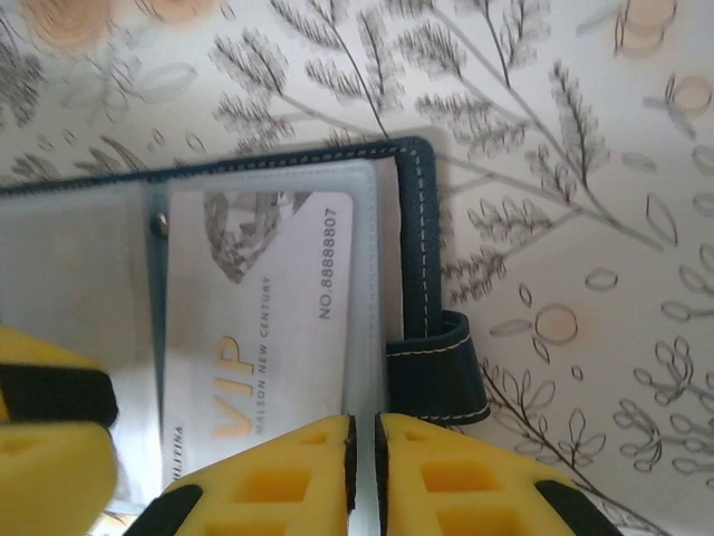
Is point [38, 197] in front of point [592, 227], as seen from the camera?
no
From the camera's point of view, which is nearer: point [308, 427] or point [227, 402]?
Point [308, 427].
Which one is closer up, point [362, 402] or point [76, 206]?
That's point [362, 402].
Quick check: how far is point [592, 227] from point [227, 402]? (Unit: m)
About 0.094 metres apart.
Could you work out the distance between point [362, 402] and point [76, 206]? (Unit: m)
It's about 0.101 metres.
